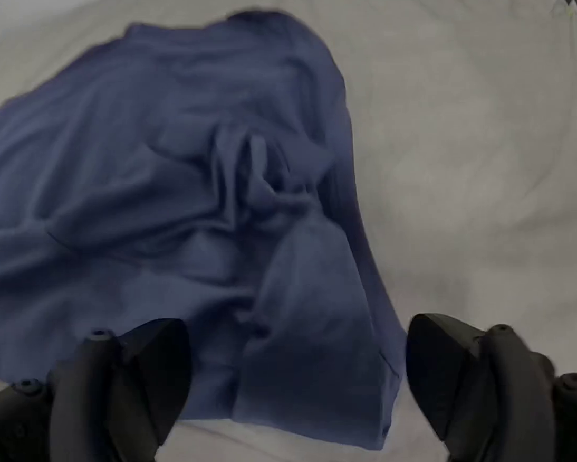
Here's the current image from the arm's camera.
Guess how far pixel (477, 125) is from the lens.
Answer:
18.3 centimeters
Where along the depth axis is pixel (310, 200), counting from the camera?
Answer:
19.5 centimeters
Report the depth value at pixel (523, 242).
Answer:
14.2 centimeters
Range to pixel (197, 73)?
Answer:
23.2 centimeters
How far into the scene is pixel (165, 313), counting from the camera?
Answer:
17.9 centimeters
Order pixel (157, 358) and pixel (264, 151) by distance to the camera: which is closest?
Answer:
Pixel (157, 358)
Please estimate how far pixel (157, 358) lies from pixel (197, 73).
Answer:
22.8 centimeters
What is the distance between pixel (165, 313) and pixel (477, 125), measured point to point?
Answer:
25.3 centimeters
